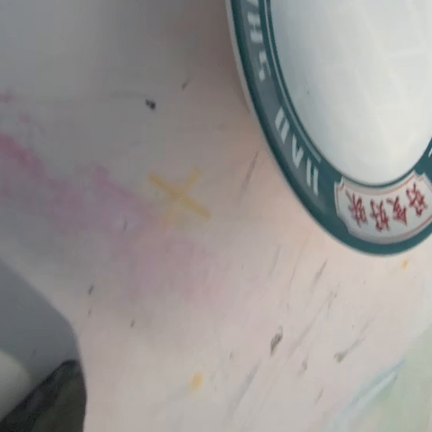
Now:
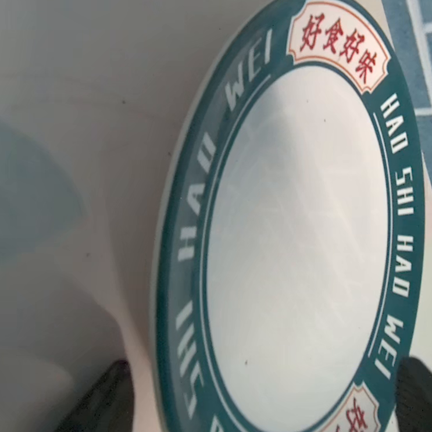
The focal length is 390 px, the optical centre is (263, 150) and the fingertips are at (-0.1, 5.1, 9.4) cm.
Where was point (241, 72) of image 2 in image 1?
out of view
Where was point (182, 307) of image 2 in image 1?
out of view
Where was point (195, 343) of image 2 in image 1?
[261, 33]
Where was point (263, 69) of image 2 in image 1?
out of view
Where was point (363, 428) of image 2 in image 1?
[423, 207]
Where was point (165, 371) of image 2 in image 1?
[240, 30]
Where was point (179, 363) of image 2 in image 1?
[250, 32]
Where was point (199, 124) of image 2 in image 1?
out of view
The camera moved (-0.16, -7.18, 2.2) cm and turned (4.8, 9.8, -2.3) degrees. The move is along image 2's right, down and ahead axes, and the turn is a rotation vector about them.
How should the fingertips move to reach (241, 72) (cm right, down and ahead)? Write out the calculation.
Match in image 1: out of view, so can't triangulate
Depth ≈ 11.0 cm
Right of the camera ≈ -0.6 cm
Down from the camera ≈ -2.0 cm
Offset = (right, down, depth) − fingertips = (-0.6, -2.0, 11.0) − (-0.1, 5.1, 9.4) = (-0.5, -7.1, 1.6) cm
Between the fingers? no
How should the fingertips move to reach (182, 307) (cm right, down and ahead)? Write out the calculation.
Match in image 1: out of view, so can't triangulate
Depth ≈ 9.4 cm
Right of the camera ≈ -1.9 cm
Down from the camera ≈ 3.5 cm
Offset = (right, down, depth) − fingertips = (-1.9, 3.5, 9.4) − (-0.1, 5.1, 9.4) = (-1.8, -1.6, 0.0) cm
Between the fingers? maybe
